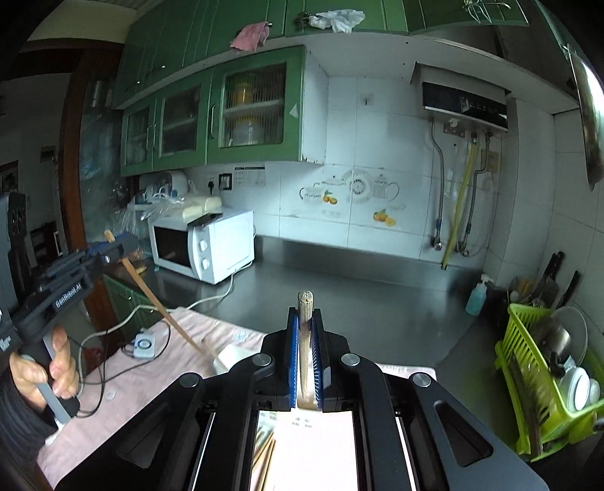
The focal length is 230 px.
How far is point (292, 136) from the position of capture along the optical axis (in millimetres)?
632

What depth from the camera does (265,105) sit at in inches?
25.75

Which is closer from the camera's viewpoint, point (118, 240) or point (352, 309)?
point (118, 240)

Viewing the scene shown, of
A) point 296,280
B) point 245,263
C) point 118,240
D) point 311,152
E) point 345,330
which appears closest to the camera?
point 118,240

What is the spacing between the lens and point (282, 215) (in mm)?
1083

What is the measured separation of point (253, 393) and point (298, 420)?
13.18 inches

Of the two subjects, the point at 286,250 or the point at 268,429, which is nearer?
the point at 268,429

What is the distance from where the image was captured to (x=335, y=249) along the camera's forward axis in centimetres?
103.1

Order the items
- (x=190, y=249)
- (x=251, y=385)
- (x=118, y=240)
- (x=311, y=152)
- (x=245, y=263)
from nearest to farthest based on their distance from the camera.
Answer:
(x=251, y=385) → (x=118, y=240) → (x=311, y=152) → (x=190, y=249) → (x=245, y=263)

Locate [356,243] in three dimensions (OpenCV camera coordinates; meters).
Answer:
(0.246, -0.060, 1.007)

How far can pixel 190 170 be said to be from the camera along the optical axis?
1.136m

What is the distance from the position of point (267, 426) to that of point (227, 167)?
43.97 inches

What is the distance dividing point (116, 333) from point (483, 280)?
1861mm

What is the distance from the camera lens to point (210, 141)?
0.726 m

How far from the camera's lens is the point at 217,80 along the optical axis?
63.2 centimetres

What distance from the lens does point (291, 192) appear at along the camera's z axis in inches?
40.54

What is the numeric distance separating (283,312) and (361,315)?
261mm

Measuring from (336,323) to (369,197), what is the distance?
0.537m

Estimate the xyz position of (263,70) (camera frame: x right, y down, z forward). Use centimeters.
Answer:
(-13.1, -65.0, 61.0)

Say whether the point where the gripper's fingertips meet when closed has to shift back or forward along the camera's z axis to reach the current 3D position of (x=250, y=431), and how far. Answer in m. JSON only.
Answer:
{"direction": "back", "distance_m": 0.078}

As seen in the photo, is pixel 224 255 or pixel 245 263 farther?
pixel 245 263

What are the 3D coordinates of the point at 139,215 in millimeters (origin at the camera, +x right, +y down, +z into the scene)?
(-892, -227, 1043)

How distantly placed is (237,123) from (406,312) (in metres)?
0.960

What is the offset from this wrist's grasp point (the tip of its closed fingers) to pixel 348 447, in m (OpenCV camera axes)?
(0.086, 0.309, 0.182)

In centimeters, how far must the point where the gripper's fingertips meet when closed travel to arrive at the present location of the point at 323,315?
64.3

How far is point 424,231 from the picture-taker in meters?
0.884

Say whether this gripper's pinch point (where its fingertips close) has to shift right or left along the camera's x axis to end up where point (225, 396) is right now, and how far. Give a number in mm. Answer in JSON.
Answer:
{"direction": "left", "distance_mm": 24}
